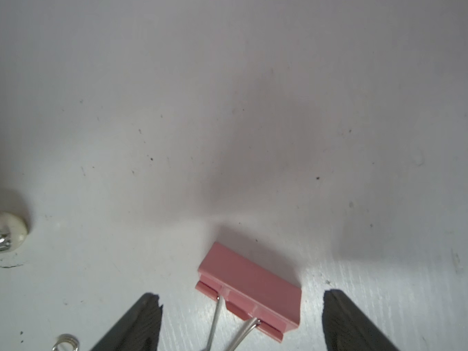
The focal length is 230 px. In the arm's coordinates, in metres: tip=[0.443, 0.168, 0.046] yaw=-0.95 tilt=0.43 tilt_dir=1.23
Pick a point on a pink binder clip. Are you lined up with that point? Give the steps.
Pink binder clip: at (261, 298)
Spot straight below the gripper: (242, 273)
Error right in the picture ≈ 0.009 m
Error up in the picture ≈ -0.009 m
Picture right, in the arm's axes = (cos(yaw), sin(yaw)) = (cos(-0.95), sin(-0.95)) = (0.582, -0.813)
Picture up, in the arm's axes = (-sin(yaw), cos(yaw)) = (0.813, 0.582)
Move = error right · picture right + error up · picture up = 0.009 · (0.582, -0.813) + (-0.009) · (0.813, 0.582) = (-0.002, -0.013) m
Target = tip + move = (0.443, 0.168) + (-0.002, -0.013) = (0.441, 0.155) m
Distance to move = √((-0.002)² + (-0.013)²) = 0.013 m
Lined up (within 0.02 m)? 0.013 < 0.02, so yes
